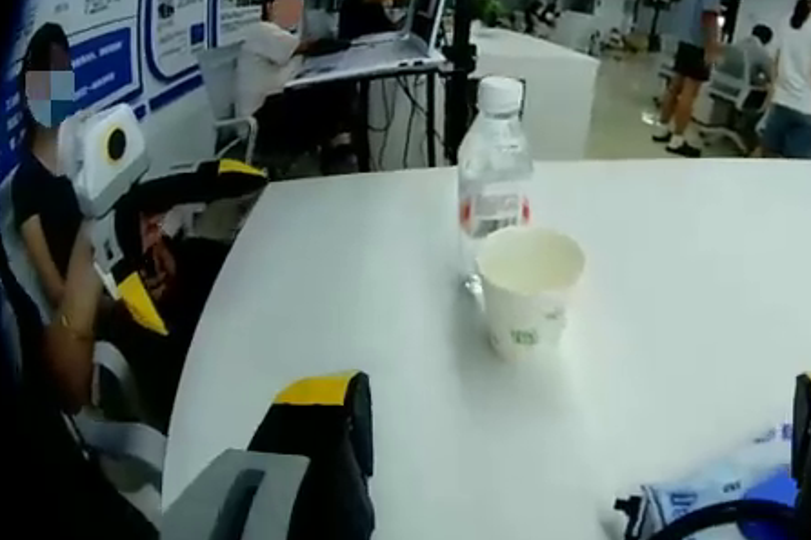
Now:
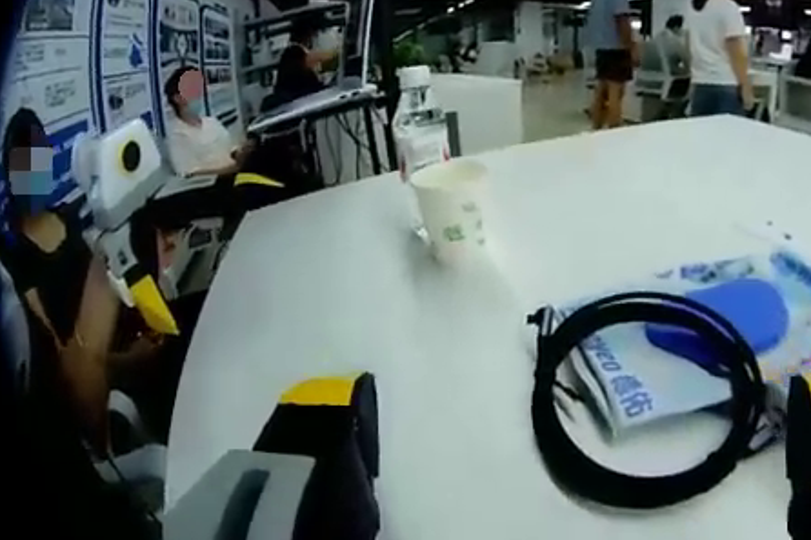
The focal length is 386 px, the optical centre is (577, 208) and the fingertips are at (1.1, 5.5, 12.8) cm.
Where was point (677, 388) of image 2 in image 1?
out of view
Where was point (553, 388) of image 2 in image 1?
out of view
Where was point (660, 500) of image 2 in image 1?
out of view
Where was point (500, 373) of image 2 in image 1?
out of view
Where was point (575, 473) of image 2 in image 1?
out of view
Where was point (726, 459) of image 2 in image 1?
out of view
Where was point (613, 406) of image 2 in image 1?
out of view
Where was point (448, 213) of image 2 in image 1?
[523, 314]
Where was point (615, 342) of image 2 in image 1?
out of view
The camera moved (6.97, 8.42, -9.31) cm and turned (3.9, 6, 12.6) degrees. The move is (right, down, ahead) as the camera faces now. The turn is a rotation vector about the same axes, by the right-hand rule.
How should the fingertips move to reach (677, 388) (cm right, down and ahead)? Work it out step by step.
In image 1: out of view, so can't triangulate
Depth: about 19.8 cm
Right of the camera: about 5.7 cm
Down from the camera: about 10.3 cm
From the fingertips = (right, down, depth) - fingertips = (5.7, 10.3, 19.8) - (1.1, 5.5, 12.8) = (4.6, 4.8, 7.0) cm
Between the fingers? no
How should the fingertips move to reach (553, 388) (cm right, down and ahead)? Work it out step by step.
In image 1: out of view, so can't triangulate
Depth: about 20.3 cm
Right of the camera: about -1.4 cm
Down from the camera: about 10.3 cm
From the fingertips = (right, down, depth) - fingertips = (-1.4, 10.3, 20.3) - (1.1, 5.5, 12.8) = (-2.5, 4.8, 7.5) cm
Between the fingers? no
